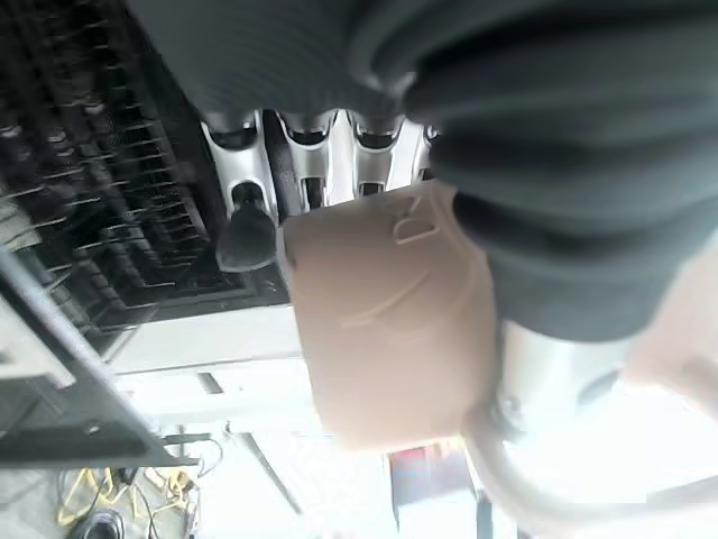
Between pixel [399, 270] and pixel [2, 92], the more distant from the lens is pixel [2, 92].
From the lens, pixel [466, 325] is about 0.089 m away.
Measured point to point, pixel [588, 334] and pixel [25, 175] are 0.517 m apart.
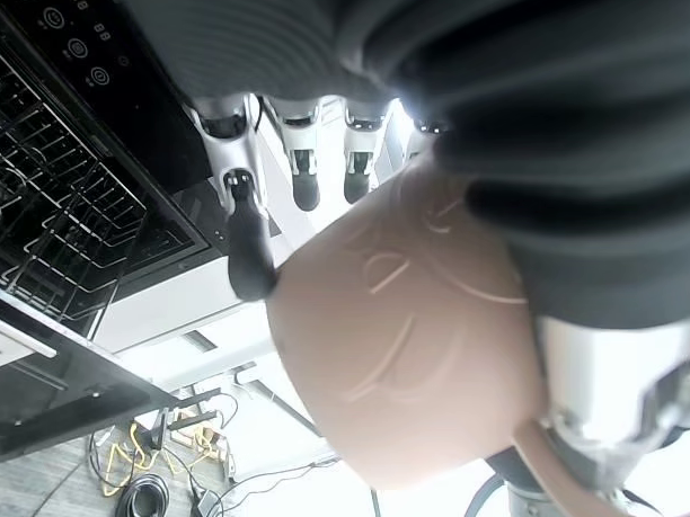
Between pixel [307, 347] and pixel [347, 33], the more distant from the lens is pixel [307, 347].
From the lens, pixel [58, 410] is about 0.312 m away.
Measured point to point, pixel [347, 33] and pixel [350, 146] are 0.090 m apart.
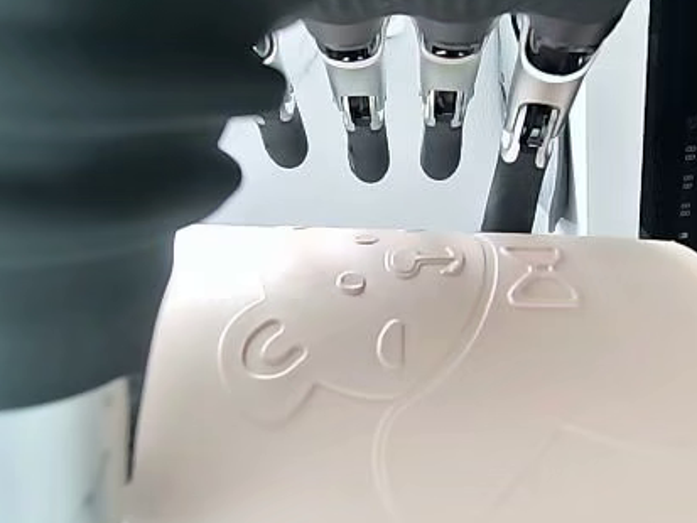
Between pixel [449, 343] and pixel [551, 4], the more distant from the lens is pixel [449, 343].
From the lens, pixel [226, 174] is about 0.068 m away.
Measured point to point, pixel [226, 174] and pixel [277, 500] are 0.055 m apart.
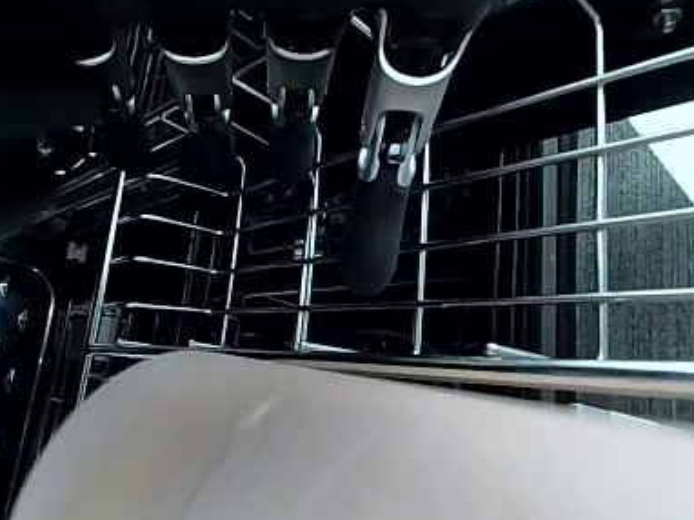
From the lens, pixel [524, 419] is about 0.078 m away.
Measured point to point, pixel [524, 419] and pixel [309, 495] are 0.029 m apart.
